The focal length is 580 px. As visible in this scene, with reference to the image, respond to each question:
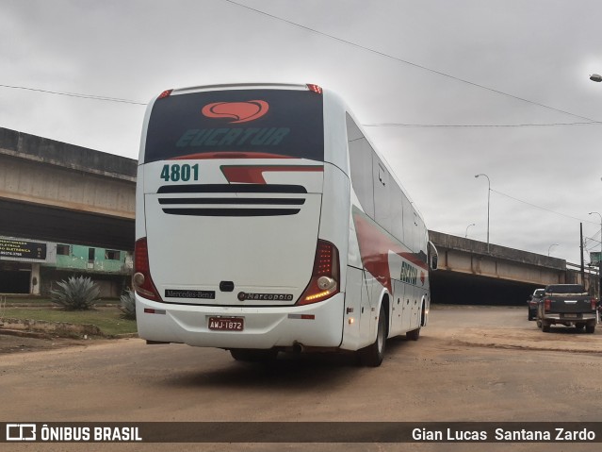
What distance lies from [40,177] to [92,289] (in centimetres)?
543

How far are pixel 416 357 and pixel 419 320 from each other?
14.2ft

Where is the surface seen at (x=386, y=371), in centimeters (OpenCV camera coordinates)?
(141, 238, 961)

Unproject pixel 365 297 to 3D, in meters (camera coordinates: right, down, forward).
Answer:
(0.95, 1.06, 8.70)

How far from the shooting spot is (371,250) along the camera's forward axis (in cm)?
927

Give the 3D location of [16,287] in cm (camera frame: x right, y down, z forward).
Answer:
(-2595, 558, 5329)

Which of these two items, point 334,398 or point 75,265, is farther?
point 75,265

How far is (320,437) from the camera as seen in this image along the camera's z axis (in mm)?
5207

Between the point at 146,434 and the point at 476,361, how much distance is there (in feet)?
24.3

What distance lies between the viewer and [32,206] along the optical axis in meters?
27.0

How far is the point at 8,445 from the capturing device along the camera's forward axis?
4.83 m

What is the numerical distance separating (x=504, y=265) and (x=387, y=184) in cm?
4732

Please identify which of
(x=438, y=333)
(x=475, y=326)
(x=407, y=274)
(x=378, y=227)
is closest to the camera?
(x=378, y=227)

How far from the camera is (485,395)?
7.31m

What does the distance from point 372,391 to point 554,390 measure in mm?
2445

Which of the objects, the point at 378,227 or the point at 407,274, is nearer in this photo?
the point at 378,227

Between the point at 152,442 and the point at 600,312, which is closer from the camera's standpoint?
the point at 152,442

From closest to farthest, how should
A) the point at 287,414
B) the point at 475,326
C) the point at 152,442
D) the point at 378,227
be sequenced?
the point at 152,442, the point at 287,414, the point at 378,227, the point at 475,326

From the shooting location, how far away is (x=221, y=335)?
7.28m

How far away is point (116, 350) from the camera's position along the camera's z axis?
41.7 ft

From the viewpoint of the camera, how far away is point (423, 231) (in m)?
17.4

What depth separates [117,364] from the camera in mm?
10169

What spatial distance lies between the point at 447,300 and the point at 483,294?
4.29 m
